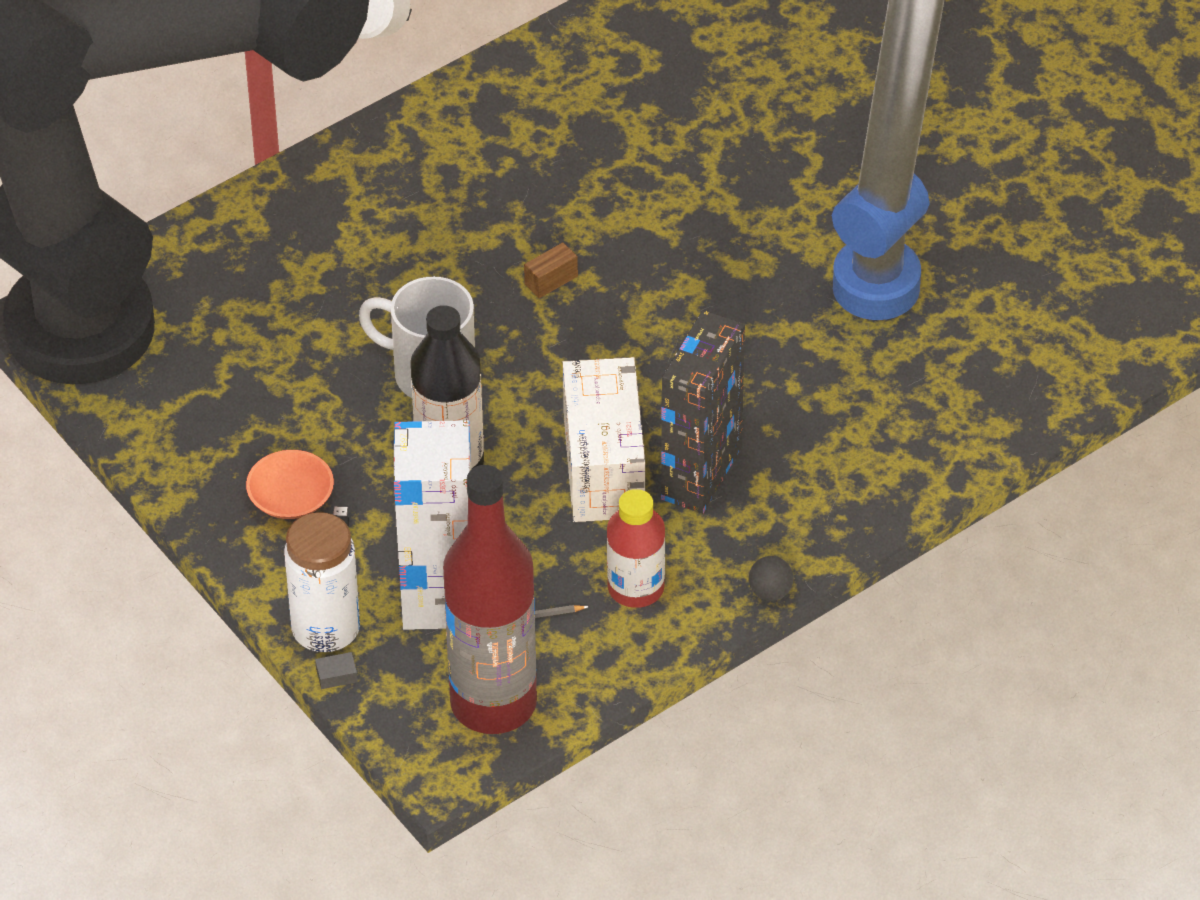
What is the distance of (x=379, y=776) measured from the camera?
404.8 centimetres

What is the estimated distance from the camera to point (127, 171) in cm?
535.4

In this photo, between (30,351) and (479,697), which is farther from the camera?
(30,351)

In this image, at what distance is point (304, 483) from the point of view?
4.255 m

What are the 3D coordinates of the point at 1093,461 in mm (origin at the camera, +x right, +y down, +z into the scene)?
(533, 12, 5065)

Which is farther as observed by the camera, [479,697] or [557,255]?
[557,255]

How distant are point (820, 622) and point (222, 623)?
62.8 cm

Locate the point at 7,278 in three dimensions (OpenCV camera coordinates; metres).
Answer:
(-0.663, -0.192, 5.248)

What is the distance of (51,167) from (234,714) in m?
0.891

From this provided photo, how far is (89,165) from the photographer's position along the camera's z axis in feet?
13.767

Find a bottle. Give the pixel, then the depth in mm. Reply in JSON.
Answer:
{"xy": [448, 377], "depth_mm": 4151}

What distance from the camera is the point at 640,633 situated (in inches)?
163.25

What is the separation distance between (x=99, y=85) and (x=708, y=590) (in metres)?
1.536

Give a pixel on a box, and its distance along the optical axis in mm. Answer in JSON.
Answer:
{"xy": [602, 435], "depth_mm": 4191}

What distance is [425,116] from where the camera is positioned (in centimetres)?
455.9

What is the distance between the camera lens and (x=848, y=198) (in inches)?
169.22

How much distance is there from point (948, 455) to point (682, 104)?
507 mm

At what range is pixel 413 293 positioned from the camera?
4306 mm

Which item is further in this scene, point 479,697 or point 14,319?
point 14,319
